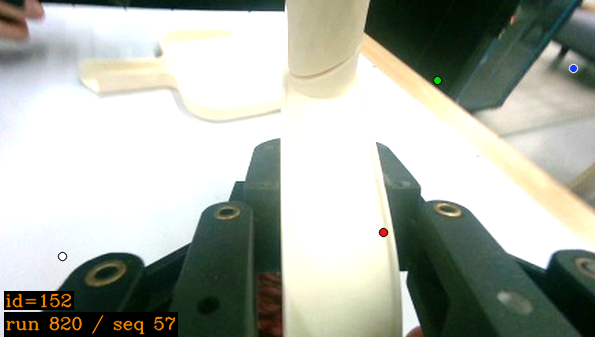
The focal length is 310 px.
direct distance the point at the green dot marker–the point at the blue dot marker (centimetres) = 245.4
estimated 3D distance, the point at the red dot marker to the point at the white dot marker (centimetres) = 20.1
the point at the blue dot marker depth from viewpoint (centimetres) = 286.0
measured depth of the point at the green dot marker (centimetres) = 144.8
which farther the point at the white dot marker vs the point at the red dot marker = point at the white dot marker
